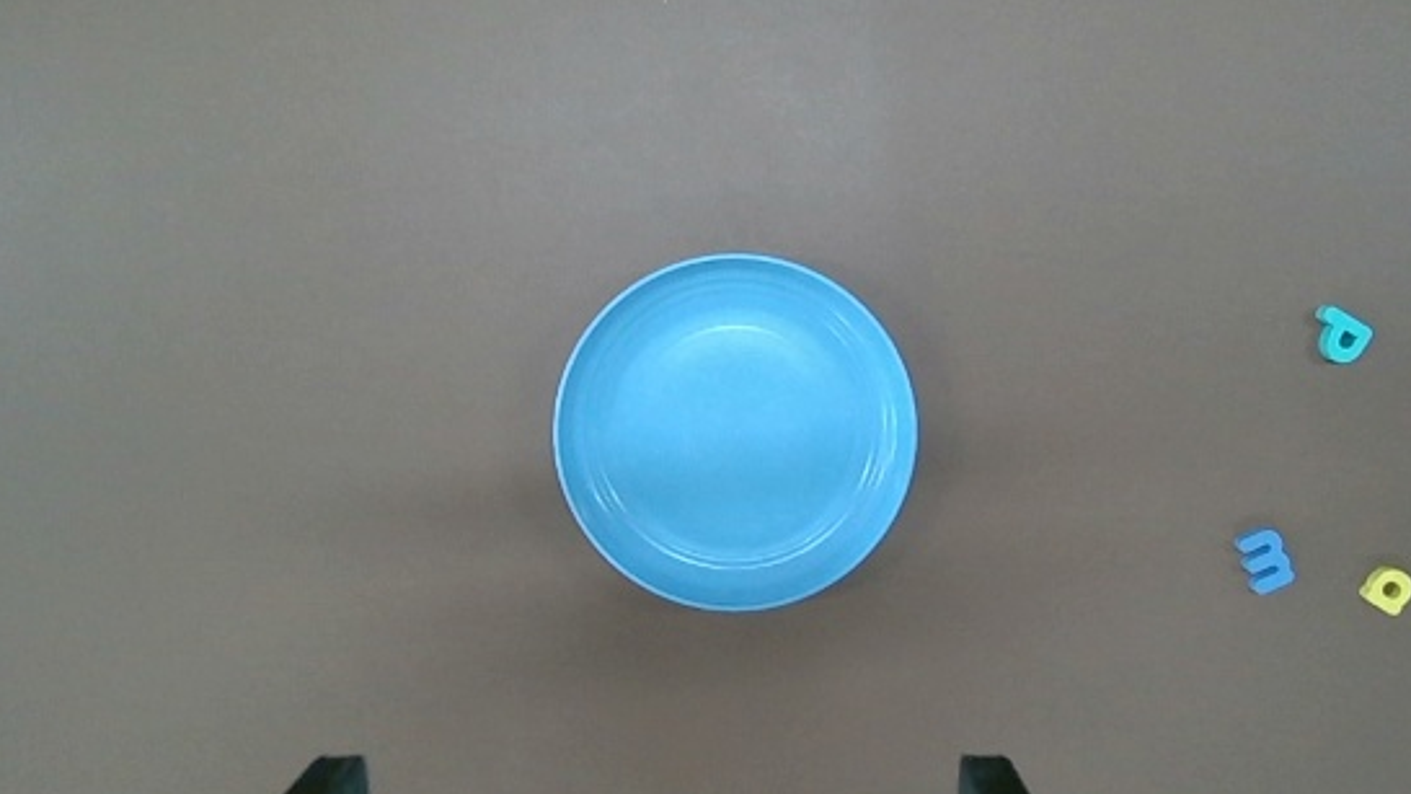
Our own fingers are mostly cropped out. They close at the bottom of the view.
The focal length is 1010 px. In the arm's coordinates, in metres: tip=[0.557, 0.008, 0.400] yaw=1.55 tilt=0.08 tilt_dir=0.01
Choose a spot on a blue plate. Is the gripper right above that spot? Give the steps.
Blue plate: at (735, 407)
Spot straight below the gripper: (709, 390)
Offset right in the picture ≈ 0.014 m
Offset up in the picture ≈ -0.010 m
Picture right, in the arm's axes = (cos(yaw), sin(yaw)) = (cos(1.55), sin(1.55)) = (0.021, 1.000)
Picture up, in the arm's axes = (-sin(yaw), cos(yaw)) = (-1.000, 0.021)
Move = offset right × picture right + offset up × picture up = 0.014 × (0.021, 1.000) + (-0.010) × (-1.000, 0.021) = (0.010, 0.014) m
Target = tip + move = (0.557, 0.008) + (0.010, 0.014) = (0.567, 0.022) m
Distance to move = √(0.010² + 0.014²) = 0.017 m
Lined up (within 0.02 m)? 0.017 < 0.02, so yes
